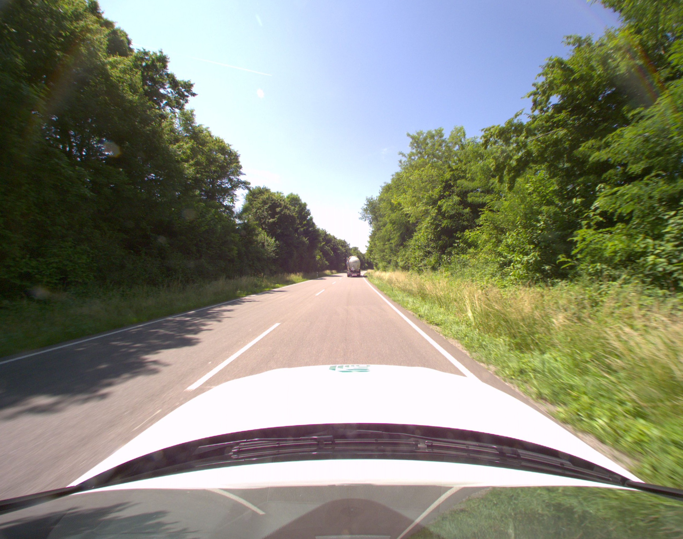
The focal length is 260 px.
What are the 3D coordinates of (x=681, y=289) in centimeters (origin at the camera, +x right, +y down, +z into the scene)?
(607, 38, 462)

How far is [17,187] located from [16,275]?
11.2 ft

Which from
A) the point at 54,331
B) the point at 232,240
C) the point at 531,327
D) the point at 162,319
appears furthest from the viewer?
the point at 232,240

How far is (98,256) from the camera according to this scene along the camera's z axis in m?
11.1

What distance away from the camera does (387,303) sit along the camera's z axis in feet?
36.7

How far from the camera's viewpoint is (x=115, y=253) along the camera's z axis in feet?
38.2

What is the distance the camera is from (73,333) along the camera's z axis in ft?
19.8

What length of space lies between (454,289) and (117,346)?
342 inches

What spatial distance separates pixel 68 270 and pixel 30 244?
4.60 ft

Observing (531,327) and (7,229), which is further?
(7,229)

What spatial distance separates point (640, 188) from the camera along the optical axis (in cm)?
549

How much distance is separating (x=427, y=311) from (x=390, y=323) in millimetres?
2014

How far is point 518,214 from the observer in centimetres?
1003

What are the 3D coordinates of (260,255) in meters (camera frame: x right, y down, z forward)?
(-11.36, -1.65, 33.80)

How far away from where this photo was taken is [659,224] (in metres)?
5.46

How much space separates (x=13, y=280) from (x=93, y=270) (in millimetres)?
3004

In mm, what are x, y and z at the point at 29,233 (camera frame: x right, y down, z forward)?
(-11348, -1210, 9145)

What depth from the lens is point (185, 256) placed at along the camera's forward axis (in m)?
18.6

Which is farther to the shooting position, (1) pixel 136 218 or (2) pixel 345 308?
(1) pixel 136 218

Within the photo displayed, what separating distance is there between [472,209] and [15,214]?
2115 centimetres

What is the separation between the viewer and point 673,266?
15.8 feet

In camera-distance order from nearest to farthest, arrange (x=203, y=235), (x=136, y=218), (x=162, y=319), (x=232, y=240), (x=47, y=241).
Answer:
1. (x=162, y=319)
2. (x=47, y=241)
3. (x=136, y=218)
4. (x=203, y=235)
5. (x=232, y=240)

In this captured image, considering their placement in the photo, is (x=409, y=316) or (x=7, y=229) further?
(x=7, y=229)
